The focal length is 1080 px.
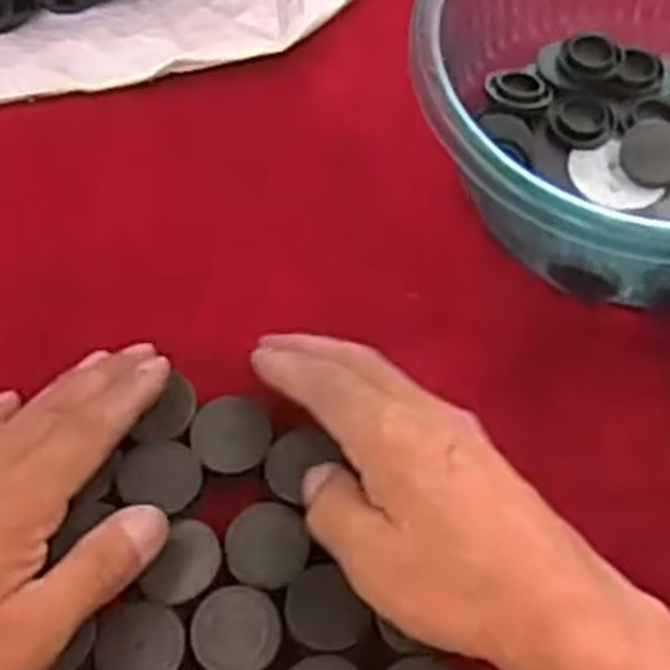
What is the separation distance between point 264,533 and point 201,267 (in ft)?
0.456

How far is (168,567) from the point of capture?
1.362 ft

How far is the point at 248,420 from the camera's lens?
1.456 ft

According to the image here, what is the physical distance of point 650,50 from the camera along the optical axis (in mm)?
558

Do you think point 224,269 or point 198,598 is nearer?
point 198,598

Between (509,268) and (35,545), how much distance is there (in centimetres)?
23.6

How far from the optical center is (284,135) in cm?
53.6

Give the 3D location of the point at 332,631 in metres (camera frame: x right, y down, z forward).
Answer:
(-0.001, 0.108, 0.399)

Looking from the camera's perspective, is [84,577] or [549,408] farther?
[549,408]

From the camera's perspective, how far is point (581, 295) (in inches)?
18.88

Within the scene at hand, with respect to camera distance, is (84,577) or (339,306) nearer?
(84,577)

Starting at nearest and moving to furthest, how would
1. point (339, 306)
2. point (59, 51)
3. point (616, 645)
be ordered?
point (616, 645), point (339, 306), point (59, 51)

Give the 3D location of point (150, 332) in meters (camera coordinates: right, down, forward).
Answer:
(-0.081, -0.001, 0.479)

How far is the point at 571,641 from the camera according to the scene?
336mm

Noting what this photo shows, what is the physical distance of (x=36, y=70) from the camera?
0.551m

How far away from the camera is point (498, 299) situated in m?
0.485

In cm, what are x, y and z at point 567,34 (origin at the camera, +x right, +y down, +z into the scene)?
(12.2, -15.8, 55.5)

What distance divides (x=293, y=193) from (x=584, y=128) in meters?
0.150

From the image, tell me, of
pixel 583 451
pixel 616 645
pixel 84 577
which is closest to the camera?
pixel 616 645

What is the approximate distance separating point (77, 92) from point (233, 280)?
0.462 feet

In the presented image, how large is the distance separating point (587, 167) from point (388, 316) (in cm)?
13.0

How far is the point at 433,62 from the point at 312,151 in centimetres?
9.9

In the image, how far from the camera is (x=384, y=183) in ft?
1.698
